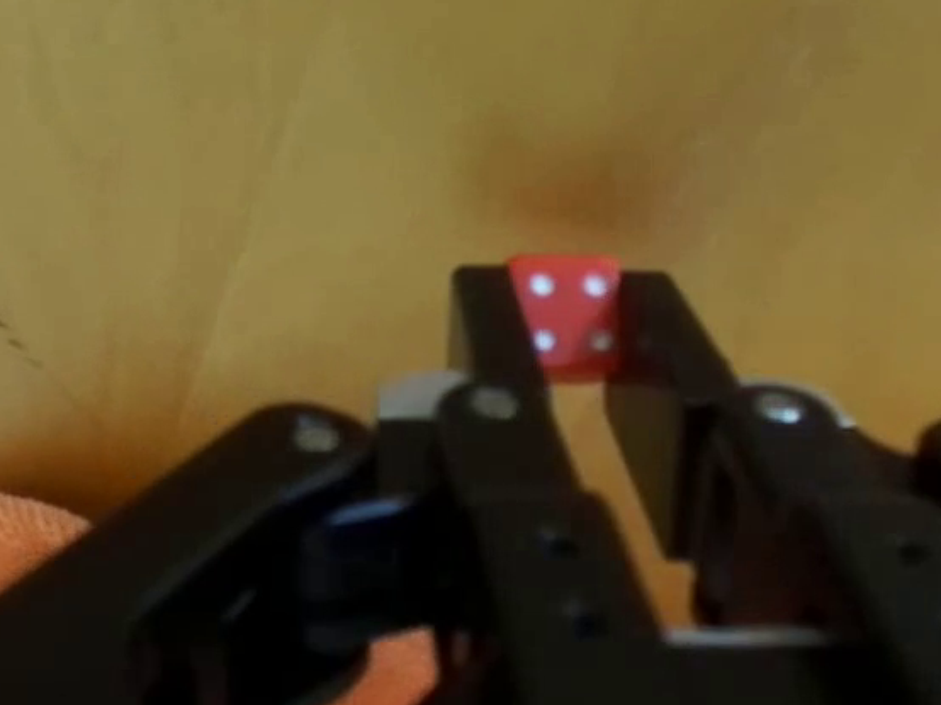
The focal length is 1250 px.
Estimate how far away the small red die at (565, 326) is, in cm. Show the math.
Real size ≈ 1.7 cm
Edges: (565, 257), (565, 383)
Size in the image = 383 − 257 = 126 px
Depth = focal length × real size / size in the image = 1250 × 1.7 / 126 = 16.9 cm
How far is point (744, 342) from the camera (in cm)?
19.2
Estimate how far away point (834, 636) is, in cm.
9.3
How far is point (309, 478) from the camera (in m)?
0.11
